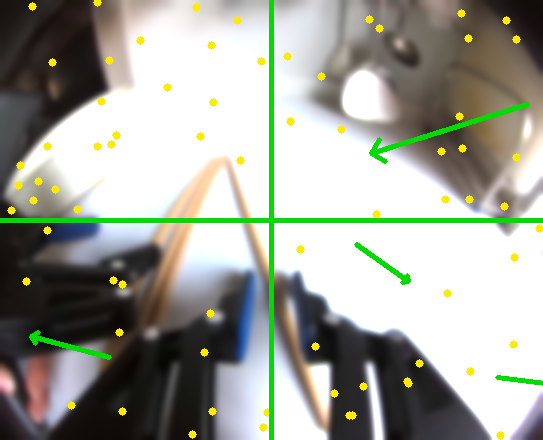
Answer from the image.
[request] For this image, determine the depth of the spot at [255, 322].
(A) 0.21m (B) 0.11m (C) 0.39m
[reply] B
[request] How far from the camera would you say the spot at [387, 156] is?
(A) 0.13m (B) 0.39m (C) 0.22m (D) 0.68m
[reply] C
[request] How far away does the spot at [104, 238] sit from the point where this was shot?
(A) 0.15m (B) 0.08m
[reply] A
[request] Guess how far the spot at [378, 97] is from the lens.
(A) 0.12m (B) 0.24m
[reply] B
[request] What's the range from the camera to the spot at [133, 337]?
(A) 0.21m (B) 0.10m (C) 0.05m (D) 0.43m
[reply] B
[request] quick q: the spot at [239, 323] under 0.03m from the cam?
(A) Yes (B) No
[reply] B
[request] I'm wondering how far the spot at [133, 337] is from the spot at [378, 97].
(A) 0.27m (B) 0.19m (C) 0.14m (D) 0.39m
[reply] D
